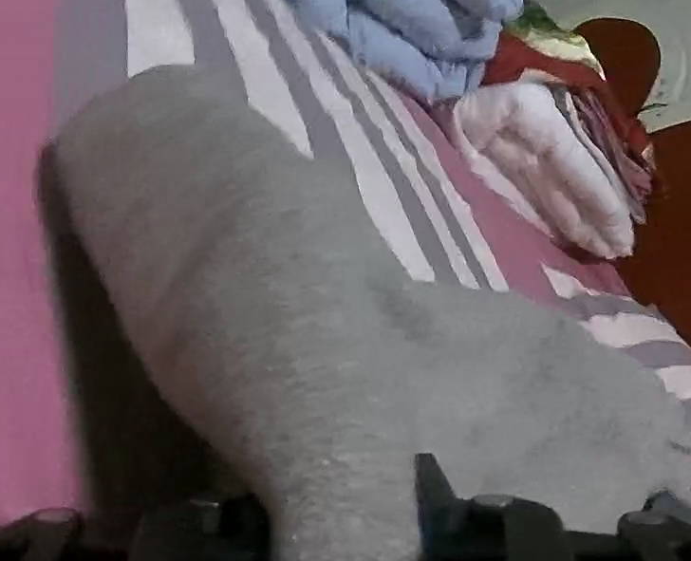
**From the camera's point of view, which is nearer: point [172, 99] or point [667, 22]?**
Point [172, 99].

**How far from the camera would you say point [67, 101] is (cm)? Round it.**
Approximately 25 centimeters.

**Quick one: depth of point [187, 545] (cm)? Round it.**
Approximately 9 centimeters.

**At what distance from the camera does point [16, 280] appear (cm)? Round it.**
Approximately 17 centimeters.

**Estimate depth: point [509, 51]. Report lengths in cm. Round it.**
Approximately 95 centimeters.

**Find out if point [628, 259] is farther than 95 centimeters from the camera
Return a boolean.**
True

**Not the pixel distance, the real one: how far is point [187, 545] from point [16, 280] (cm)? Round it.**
Approximately 11 centimeters.

